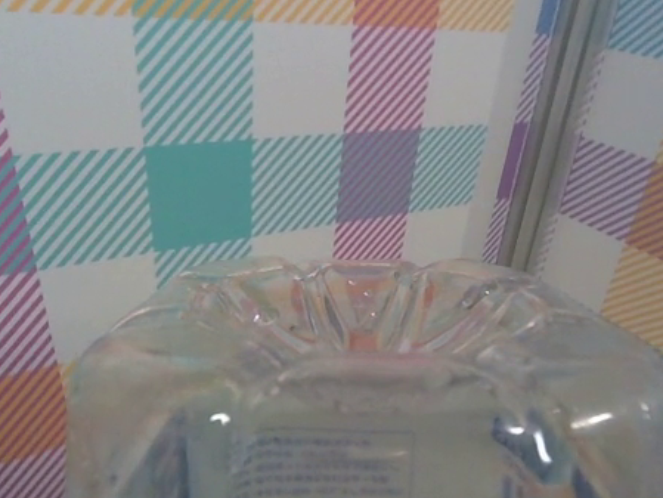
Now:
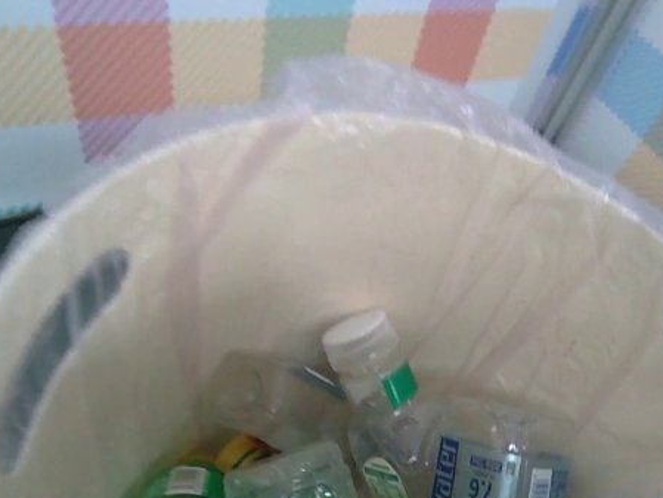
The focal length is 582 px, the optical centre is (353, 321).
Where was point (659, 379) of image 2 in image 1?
out of view
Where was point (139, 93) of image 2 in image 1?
[32, 436]
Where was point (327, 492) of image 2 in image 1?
out of view
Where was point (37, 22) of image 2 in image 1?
out of view
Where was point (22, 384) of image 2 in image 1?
out of view
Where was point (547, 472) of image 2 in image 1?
out of view
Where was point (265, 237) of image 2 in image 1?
out of view
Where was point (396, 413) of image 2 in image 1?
out of view
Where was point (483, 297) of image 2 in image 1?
out of view
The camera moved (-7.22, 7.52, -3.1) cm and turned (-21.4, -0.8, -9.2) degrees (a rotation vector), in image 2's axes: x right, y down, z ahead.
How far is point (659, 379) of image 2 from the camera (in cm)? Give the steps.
In image 1: out of view, so can't triangulate
Estimated depth ≈ 24.9 cm
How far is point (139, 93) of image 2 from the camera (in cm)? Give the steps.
In image 1: (32, 436)
Lens distortion: small
Without the rotation = (32, 436) rotated by (21.4, 0.8, 9.2) degrees = (42, 164)
Parallax in x = 42 − 139 = -97 px
Pixels from centre = 42 − 353 = -311 px
Depth = (focal length × move right − pixels from centre × move ahead) / parallax = (582 × (-7.22) − (-311) × (-3.1)) / (-97) = (-4202.04 − 964.1) / (-97) = -5166.14 / (-97) = 53.3 cm
